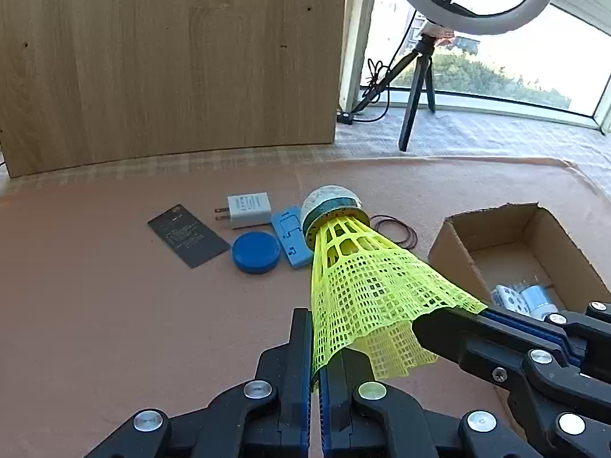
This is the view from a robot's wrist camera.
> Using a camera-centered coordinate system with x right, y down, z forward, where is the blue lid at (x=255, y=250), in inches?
(-2.4, 1.0, 14.3)
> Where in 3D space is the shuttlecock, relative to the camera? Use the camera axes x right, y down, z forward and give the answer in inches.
(0.7, 0.8, 4.3)
